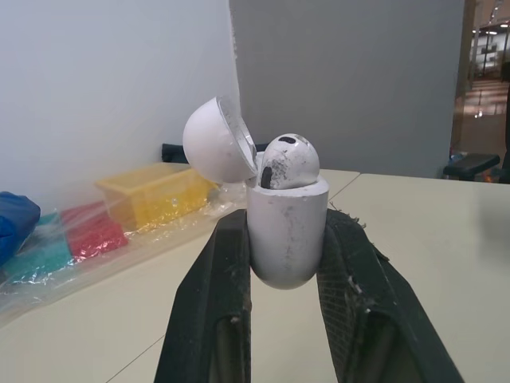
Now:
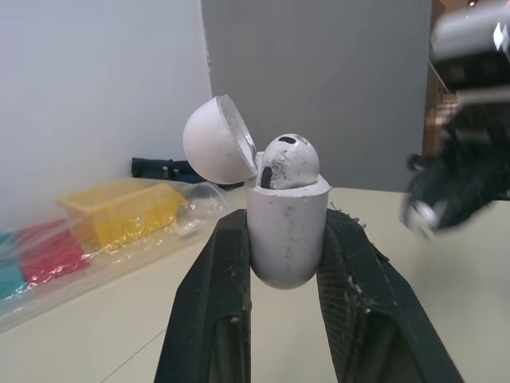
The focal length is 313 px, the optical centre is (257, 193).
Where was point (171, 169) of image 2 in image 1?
hidden
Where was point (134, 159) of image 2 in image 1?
[164, 145]
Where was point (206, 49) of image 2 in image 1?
[233, 36]
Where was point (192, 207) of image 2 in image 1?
[225, 189]
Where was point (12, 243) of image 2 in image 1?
[60, 221]
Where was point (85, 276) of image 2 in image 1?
[128, 252]
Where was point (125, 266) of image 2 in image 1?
[163, 244]
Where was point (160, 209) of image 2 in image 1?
[193, 192]
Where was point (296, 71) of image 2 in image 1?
[323, 57]
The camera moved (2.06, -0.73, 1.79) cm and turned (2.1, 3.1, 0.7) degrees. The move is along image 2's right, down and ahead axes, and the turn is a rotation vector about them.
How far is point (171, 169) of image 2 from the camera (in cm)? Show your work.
Match in image 1: hidden, so can't triangulate
Depth by eye ≈ 71.5 cm
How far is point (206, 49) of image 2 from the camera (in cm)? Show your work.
Match in image 1: (233, 36)
Lens distortion: small
Without the rotation = (233, 36) rotated by (-2.1, -3.1, -0.7) degrees = (215, 50)
Disparity in x = 215 − 206 = 9 px, too small to triangulate
Depth by eye ≈ 88.0 cm
